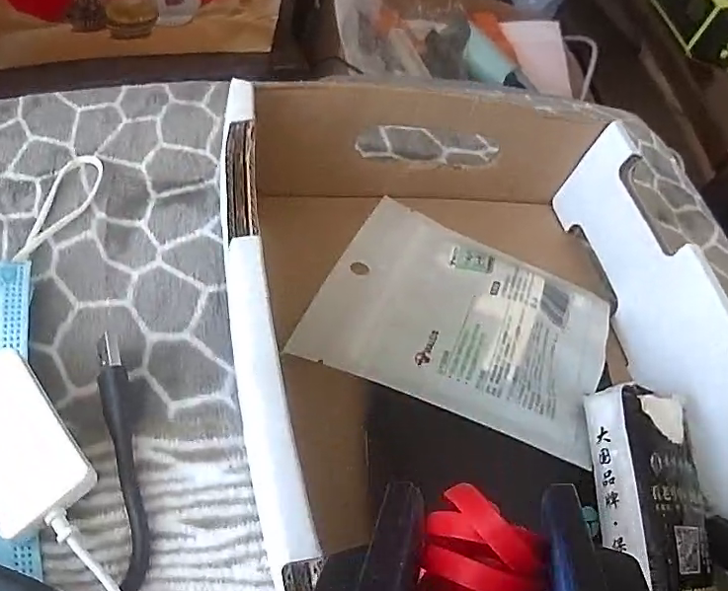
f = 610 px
Is it more than 10 in from the camera to the point at x=565, y=1? Reply YES or NO. YES
Which has the larger distance to the camera, the point at x=461, y=4 or the point at x=28, y=155? Tell me briefly. My answer is the point at x=461, y=4.
Give me the depth of the point at x=543, y=246. Tell me briefly. 11.4 in.
Now determine: the point at x=714, y=118 or the point at x=676, y=455, which is farther from the camera? Tell me briefly. I'd go with the point at x=714, y=118.
Determine whether the point at x=551, y=392 is positioned at a distance of less than 12 in from the camera. Reply YES or NO. YES
If you stretched a string from the point at x=551, y=392 straight to the point at x=714, y=118, how long would it be? Tell me briefly. About 18.4 in.
